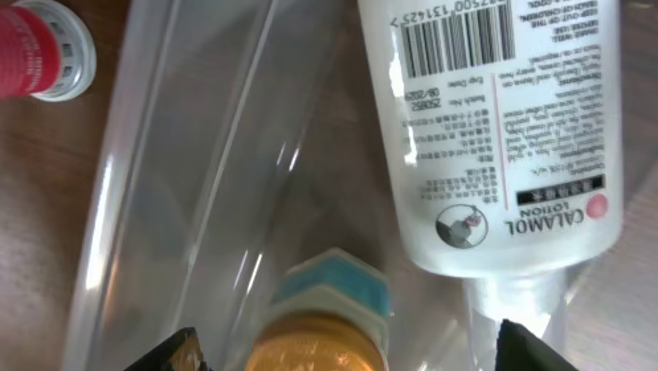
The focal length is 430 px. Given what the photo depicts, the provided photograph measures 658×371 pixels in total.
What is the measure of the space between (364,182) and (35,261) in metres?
0.150

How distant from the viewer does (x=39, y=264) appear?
0.615 feet

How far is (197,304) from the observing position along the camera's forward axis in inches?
7.12

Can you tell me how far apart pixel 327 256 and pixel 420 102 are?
0.241 ft

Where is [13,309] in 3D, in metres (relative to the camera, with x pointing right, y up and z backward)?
(-0.146, -0.058, -0.198)

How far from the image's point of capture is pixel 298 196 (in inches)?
6.29

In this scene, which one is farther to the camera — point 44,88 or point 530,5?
point 44,88

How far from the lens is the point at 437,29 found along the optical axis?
105 millimetres

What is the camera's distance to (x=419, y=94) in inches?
4.39

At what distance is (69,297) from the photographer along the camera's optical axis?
0.625ft

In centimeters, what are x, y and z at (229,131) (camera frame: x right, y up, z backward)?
(-3.6, 1.9, -15.7)

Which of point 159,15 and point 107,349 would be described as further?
point 107,349

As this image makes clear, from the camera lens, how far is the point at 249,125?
15.5cm

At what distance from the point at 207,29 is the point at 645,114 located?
145 millimetres

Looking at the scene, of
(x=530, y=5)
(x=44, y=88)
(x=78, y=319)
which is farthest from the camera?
(x=78, y=319)

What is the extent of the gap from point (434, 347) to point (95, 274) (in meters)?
0.146

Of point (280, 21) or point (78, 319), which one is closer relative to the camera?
point (280, 21)

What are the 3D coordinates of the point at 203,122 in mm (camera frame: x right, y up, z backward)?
(-46, 23, -157)

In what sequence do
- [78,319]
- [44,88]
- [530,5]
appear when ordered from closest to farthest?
[530,5] → [44,88] → [78,319]

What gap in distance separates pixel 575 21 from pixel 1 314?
25.4cm

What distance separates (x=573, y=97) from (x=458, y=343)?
0.105 m

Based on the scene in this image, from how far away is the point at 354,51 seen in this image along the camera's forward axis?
0.466 feet

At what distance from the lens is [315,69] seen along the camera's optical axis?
146mm
